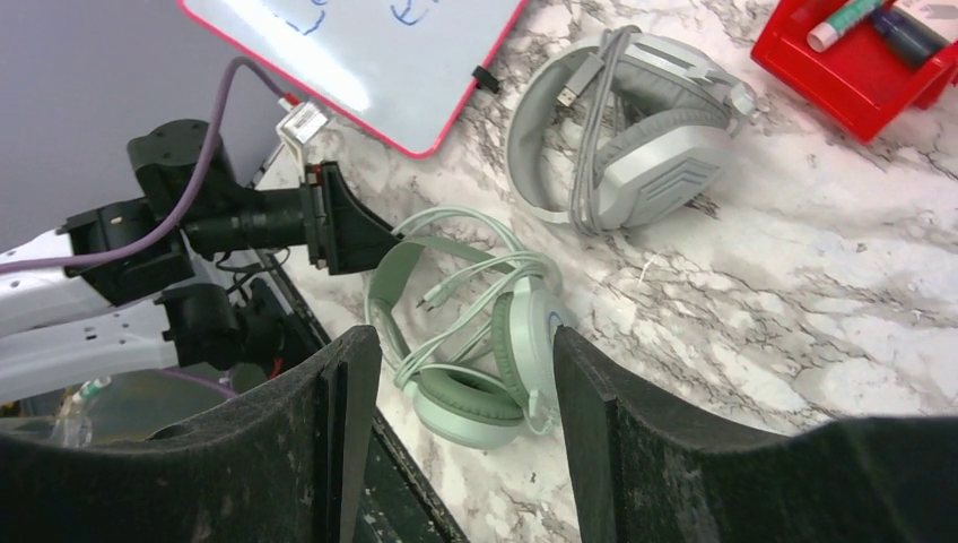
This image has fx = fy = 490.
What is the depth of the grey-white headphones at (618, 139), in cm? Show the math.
True span ≈ 15.9 cm
Edges: (575, 224), (671, 39)
Apparent span = √((671 - 575)² + (224 - 39)²) = 208 px
Depth = focal length · true span / apparent span = 490 · 15.9 / 208 = 37.5 cm
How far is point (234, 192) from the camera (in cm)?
42.7
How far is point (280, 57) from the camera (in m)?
0.509
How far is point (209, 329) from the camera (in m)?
0.527
